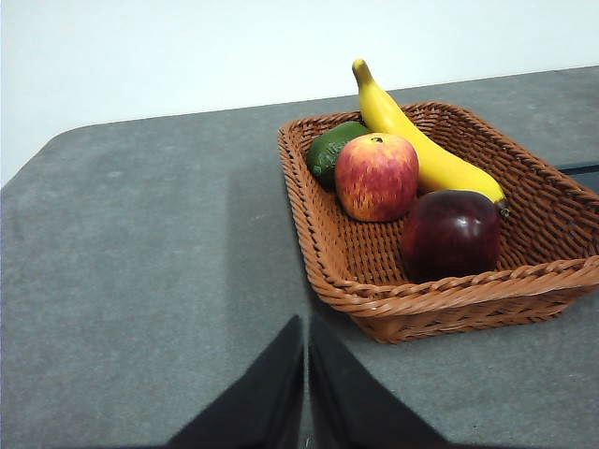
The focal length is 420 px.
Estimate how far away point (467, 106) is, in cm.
62.9
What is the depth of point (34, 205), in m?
0.457
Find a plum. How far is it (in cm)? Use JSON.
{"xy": [449, 232], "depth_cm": 26.1}
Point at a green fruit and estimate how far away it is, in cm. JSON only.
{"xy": [331, 149], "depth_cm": 38.7}
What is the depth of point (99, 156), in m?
0.561
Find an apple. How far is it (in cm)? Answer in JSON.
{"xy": [376, 176], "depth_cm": 32.7}
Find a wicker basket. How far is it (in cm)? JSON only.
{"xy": [328, 247], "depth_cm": 26.8}
